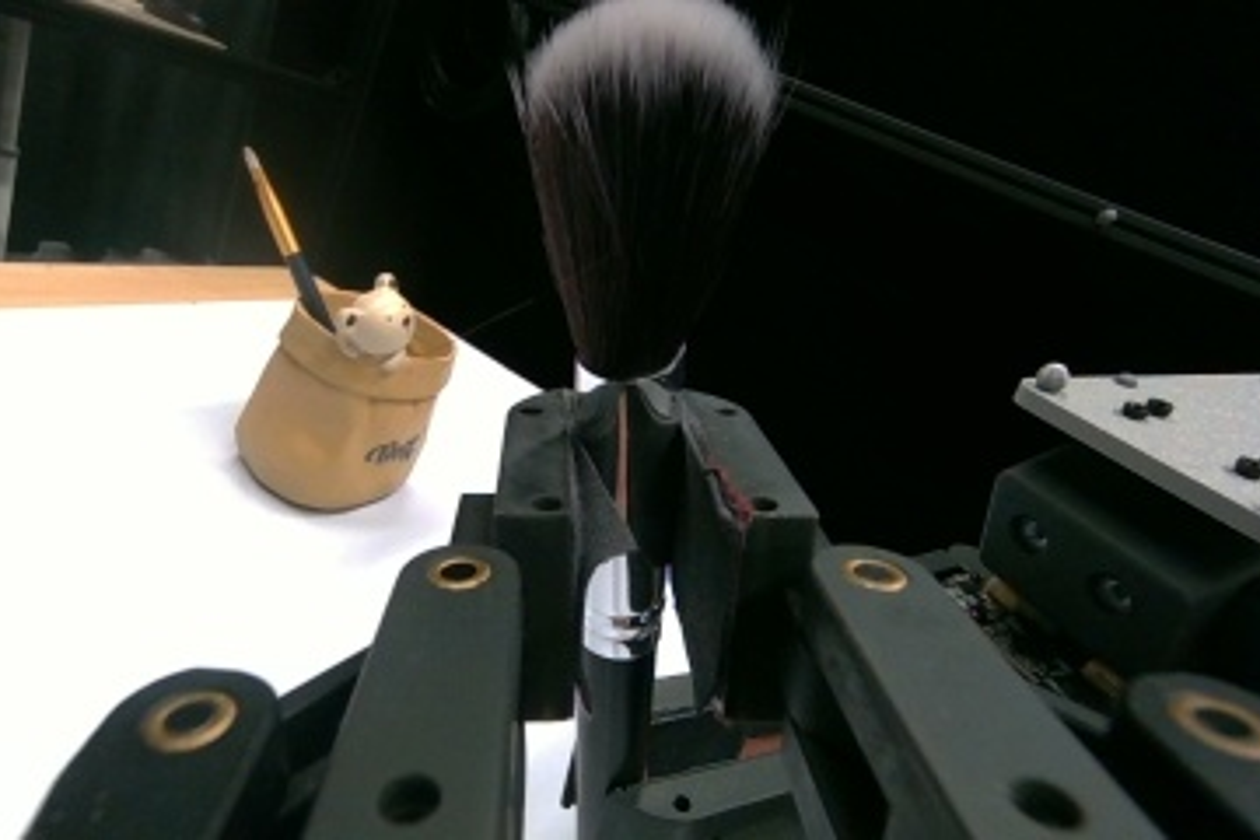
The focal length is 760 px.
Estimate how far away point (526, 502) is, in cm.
7.9
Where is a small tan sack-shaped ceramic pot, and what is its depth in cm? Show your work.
Location: (337, 411)
Opposite edges: (268, 366), (423, 440)
Span in the image = sqrt((423 - 268)^2 + (440 - 366)^2) = 172 px
Real span: about 7.4 cm
Distance = focal length * real span / span in the image = 760 * 7.4 / 172 = 32.7 cm
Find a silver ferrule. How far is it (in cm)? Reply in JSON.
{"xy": [621, 621], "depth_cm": 9.2}
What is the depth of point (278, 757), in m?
0.06
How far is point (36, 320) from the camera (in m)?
0.38
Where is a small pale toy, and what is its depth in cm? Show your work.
Location: (379, 323)
Opposite edges: (365, 354), (391, 278)
Span in the image = sqrt((391 - 365)^2 + (354 - 278)^2) = 80 px
Real span: about 3.3 cm
Distance = focal length * real span / span in the image = 760 * 3.3 / 80 = 31.4 cm
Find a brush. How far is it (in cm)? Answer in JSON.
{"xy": [313, 299], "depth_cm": 31.8}
